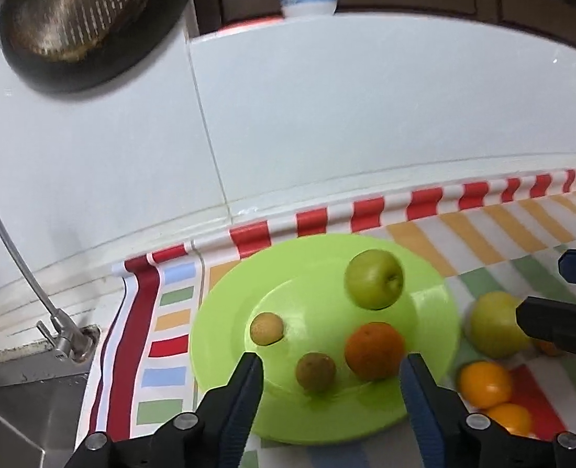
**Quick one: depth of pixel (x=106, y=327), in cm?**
About 32.0 centimetres from the camera.

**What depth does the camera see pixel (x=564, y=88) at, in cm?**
I'd say 31.3 centimetres.

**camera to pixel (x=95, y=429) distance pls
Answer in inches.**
I'd estimate 8.1 inches.

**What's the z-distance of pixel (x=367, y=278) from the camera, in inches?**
About 9.5 inches from the camera.

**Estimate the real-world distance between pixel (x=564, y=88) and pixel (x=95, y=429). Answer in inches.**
That's roughly 27.9 inches.

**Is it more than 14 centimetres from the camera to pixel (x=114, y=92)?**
yes

